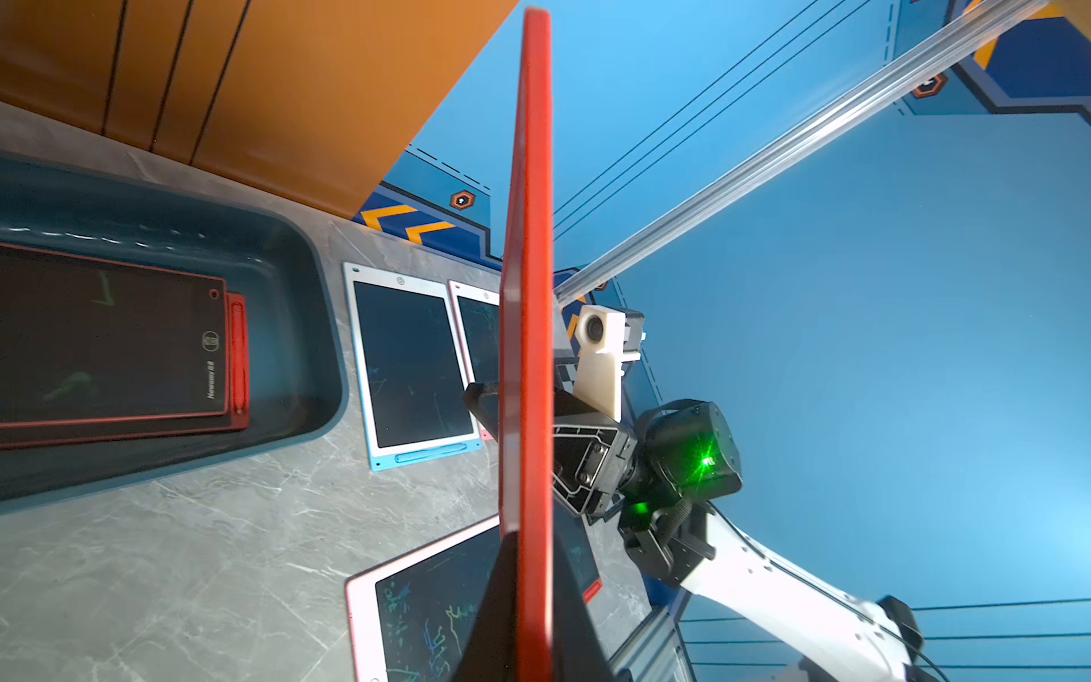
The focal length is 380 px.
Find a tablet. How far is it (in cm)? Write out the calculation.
Pixel: (411, 367)
Edge pixels: (388, 272), (427, 459)
Size in pixels = √((427 − 388)² + (459 − 272)²) = 191 px
Actual size ≈ 28.0 cm
Distance from the camera = focal length × actual size ÷ size in pixels = 380 × 28.0 ÷ 191 = 55.7 cm
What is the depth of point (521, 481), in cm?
6.3
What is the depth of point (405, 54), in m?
0.436
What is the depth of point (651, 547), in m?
0.343
